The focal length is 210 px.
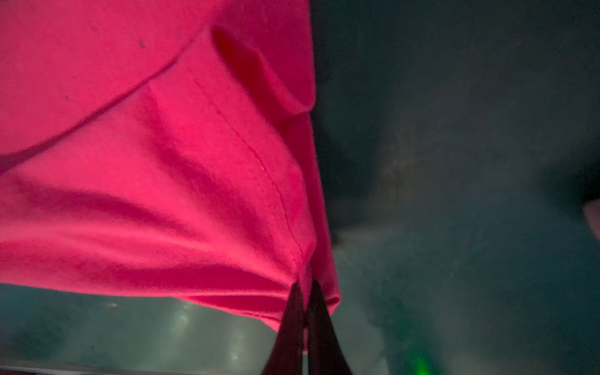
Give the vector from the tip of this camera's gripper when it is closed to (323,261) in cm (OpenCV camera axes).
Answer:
(1.3, -1.3, 0.8)

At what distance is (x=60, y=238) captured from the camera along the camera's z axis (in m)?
0.10

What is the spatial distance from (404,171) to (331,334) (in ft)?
0.20

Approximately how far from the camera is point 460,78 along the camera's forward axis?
0.228ft

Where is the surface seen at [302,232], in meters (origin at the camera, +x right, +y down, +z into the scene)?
(0.001, 0.022, 0.092)

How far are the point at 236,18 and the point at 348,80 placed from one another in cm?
3.9

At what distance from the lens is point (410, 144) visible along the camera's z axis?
0.267ft

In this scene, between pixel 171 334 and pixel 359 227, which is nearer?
pixel 359 227

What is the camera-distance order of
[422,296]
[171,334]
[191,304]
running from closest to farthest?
1. [422,296]
2. [191,304]
3. [171,334]

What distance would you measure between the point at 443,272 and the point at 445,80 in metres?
0.09

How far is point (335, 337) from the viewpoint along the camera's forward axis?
6.5 cm

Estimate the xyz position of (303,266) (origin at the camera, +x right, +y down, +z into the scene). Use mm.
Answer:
(2, 36, 93)

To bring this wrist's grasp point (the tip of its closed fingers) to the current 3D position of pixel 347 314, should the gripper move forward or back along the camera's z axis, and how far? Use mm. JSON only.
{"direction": "forward", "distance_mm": 44}

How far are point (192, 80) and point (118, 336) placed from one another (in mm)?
249

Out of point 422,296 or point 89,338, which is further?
point 89,338

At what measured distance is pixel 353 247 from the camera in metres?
0.11

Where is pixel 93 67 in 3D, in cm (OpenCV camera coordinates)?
(-6.6, -3.3, 6.7)

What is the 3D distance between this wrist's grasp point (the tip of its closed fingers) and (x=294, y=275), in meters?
0.01

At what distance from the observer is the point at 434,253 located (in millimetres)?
105

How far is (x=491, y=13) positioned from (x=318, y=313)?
0.337 feet

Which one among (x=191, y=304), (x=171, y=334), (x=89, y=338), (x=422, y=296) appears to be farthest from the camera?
(x=89, y=338)

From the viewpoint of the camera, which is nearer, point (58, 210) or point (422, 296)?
point (58, 210)

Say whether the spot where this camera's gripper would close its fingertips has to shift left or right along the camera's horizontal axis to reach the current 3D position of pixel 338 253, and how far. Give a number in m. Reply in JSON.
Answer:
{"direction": "right", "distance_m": 0.022}

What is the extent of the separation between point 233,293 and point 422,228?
10.1 cm

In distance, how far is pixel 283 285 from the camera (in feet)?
0.36

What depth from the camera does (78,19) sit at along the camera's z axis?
6.2cm

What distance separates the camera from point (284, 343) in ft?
0.21
